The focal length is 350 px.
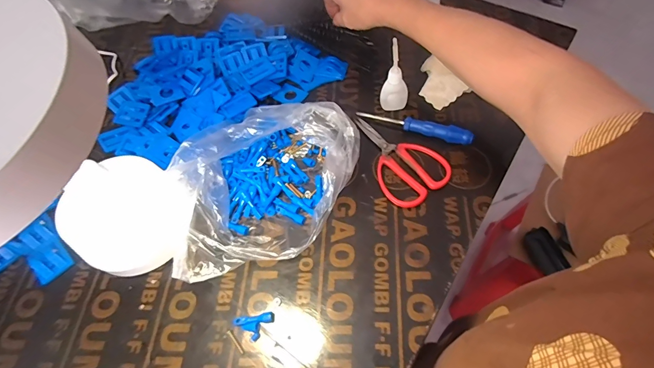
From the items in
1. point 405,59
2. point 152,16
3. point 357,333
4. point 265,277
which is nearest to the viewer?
point 357,333

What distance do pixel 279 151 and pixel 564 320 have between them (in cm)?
35.0

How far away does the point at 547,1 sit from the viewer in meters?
1.67

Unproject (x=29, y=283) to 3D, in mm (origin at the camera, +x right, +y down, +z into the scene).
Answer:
(-323, 109, 423)

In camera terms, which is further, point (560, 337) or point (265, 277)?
point (265, 277)

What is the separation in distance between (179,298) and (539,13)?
6.828 feet

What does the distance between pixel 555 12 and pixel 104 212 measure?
210.4cm

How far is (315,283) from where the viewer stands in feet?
1.24

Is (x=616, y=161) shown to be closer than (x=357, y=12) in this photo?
Yes

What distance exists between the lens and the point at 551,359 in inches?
8.62

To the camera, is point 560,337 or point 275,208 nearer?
point 560,337

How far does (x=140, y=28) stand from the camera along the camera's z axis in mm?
617

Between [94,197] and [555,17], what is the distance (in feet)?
7.01

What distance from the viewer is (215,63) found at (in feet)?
1.80

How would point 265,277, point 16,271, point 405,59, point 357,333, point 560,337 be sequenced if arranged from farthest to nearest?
1. point 405,59
2. point 16,271
3. point 265,277
4. point 357,333
5. point 560,337

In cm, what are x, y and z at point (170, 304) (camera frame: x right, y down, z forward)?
(-16.1, 12.6, 38.9)

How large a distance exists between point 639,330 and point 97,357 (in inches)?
17.77

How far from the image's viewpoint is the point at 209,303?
1.261 feet

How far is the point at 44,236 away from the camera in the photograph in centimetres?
43.4

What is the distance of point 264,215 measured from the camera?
16.61 inches

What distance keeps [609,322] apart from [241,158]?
0.39m

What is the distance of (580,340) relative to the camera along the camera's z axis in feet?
0.69

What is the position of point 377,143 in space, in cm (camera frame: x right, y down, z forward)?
(6.7, -5.2, 45.2)
